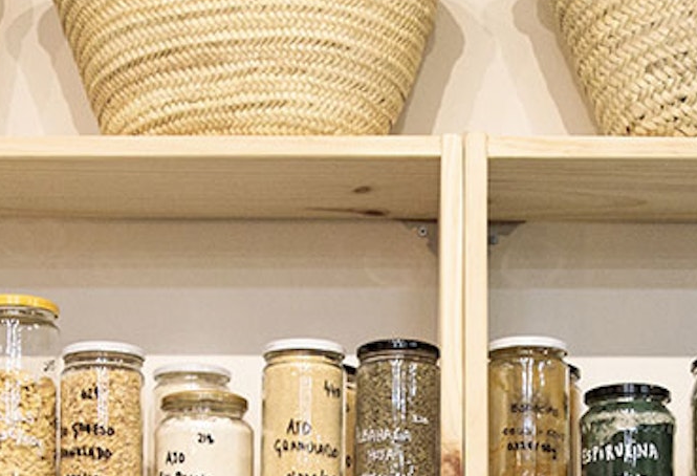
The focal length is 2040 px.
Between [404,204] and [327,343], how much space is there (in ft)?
0.81

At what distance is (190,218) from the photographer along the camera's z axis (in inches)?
85.4

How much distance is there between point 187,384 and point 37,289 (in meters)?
0.31

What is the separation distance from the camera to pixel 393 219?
2161 millimetres

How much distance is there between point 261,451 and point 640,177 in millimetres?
450

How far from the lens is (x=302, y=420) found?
6.13 ft

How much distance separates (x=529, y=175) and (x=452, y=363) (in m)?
0.22

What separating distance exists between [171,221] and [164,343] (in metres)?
0.13

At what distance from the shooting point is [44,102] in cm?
222

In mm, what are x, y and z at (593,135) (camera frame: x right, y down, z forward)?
(256, -107, 2123)

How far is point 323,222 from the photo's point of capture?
217cm

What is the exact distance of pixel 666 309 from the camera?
7.03 ft

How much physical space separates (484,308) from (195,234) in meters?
0.43

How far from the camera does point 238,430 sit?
1.88 m

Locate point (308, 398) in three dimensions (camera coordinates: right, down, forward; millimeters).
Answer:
(-37, 148, 1875)

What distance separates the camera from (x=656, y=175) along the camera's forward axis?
6.44 feet

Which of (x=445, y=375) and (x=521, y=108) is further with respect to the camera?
(x=521, y=108)

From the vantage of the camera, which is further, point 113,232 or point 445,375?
point 113,232

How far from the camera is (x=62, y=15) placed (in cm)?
207

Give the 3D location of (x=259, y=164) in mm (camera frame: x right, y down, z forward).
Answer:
(-84, -70, 1931)
